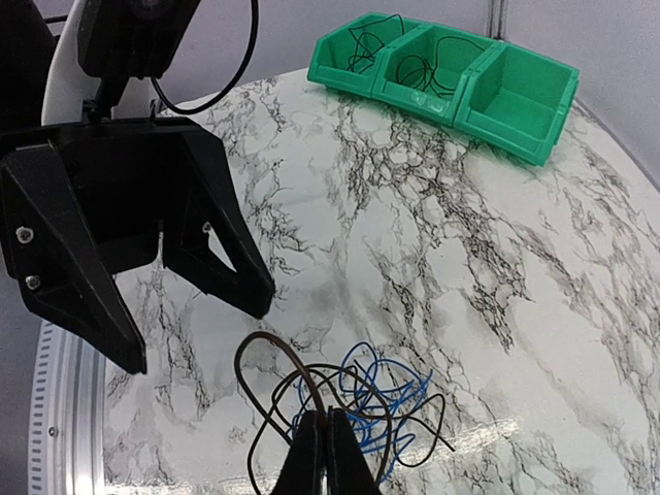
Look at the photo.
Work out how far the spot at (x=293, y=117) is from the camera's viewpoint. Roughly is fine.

Approximately 50 cm.

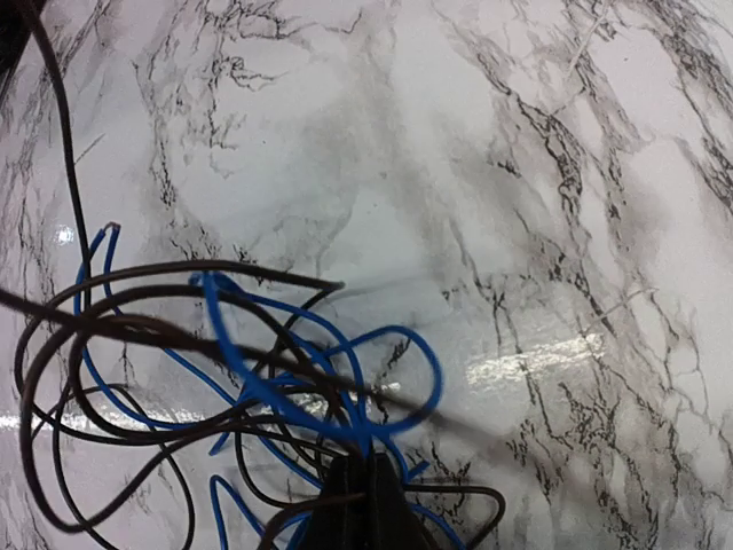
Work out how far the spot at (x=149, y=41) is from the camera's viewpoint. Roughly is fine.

Approximately 16 cm.

